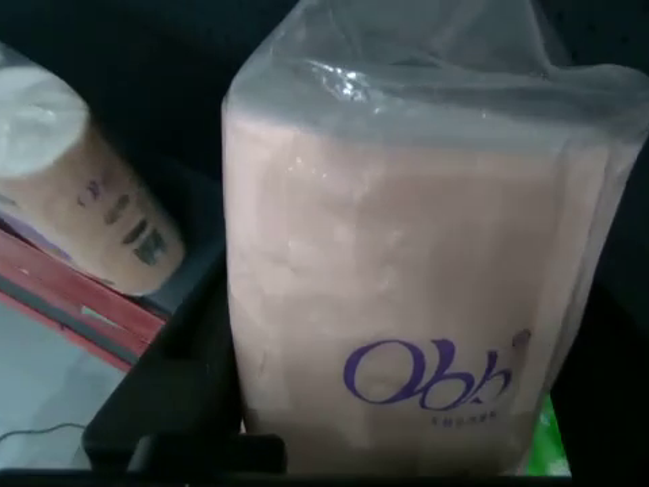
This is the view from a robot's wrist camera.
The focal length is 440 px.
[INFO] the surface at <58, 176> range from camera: 9.9 inches.
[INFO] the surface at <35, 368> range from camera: 47.3 inches.
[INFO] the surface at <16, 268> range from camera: 17.3 inches.
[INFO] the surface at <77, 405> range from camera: 45.6 inches.
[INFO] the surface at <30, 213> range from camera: 10.4 inches.
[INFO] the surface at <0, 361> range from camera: 47.8 inches.
